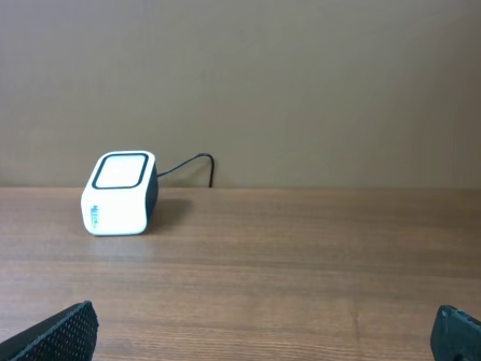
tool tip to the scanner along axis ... 36.3 cm
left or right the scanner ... Left
